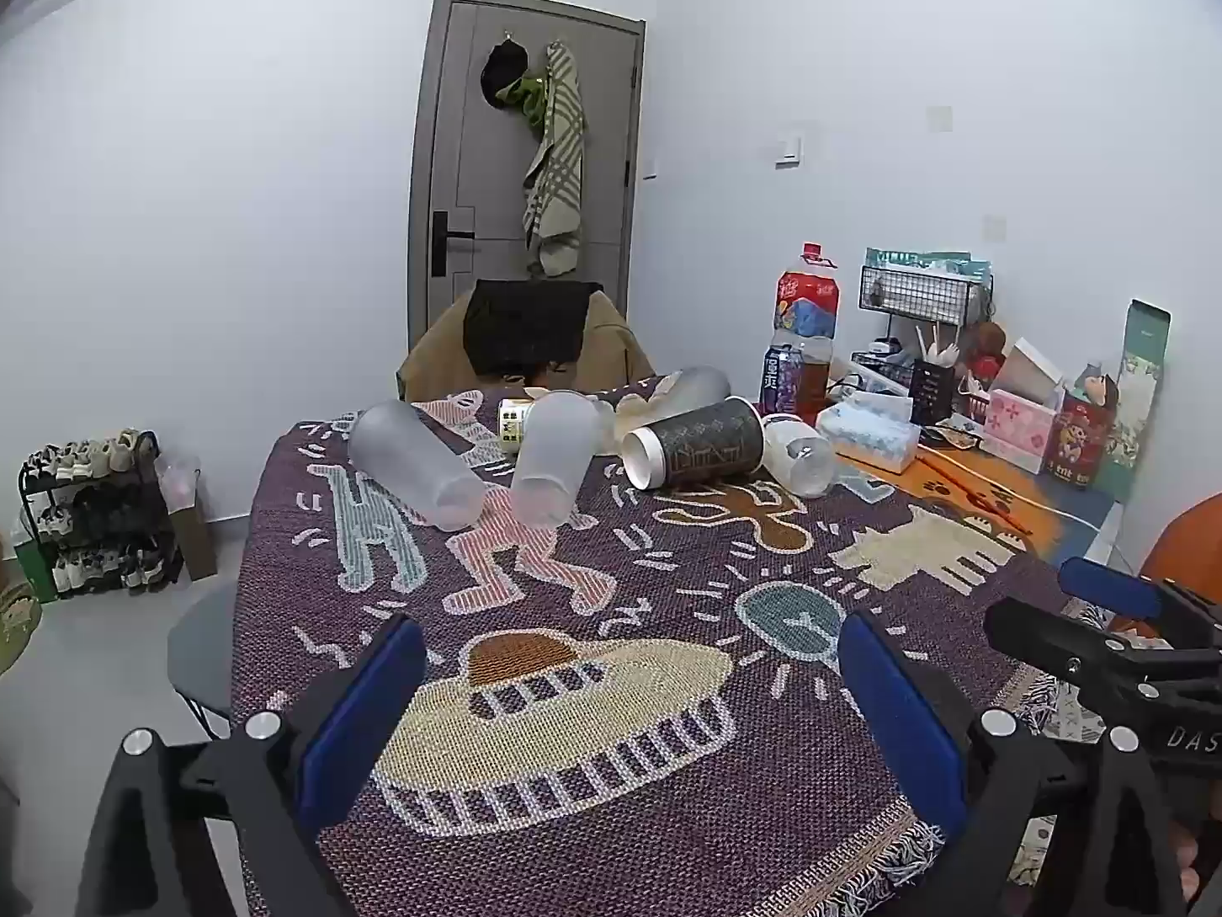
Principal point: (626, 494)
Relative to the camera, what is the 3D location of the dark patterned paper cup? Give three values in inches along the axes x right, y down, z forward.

(3.3, -1.2, 20.7)

